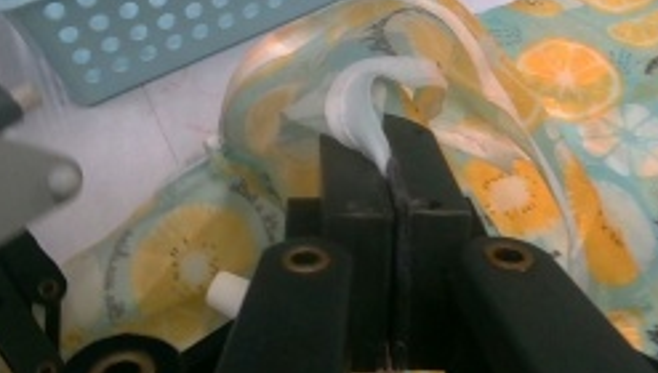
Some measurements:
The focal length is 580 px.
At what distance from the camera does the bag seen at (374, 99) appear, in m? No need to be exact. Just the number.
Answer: 0.12
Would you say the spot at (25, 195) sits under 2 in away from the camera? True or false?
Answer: false
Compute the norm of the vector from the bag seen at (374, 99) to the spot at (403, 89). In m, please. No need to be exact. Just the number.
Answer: 0.02
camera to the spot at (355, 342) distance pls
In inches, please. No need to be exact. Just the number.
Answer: 3
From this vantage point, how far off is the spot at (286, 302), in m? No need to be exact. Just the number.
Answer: 0.07
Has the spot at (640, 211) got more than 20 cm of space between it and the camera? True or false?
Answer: true
